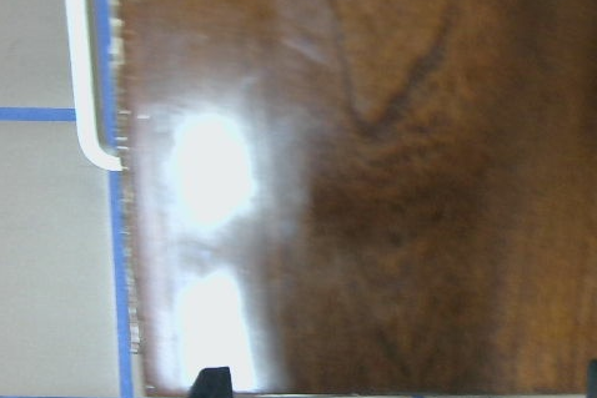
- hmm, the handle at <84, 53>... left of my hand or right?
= left
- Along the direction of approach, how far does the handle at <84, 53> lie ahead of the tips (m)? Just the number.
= 0.134
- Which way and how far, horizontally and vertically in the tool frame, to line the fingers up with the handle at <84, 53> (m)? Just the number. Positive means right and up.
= [-0.149, 0.099]
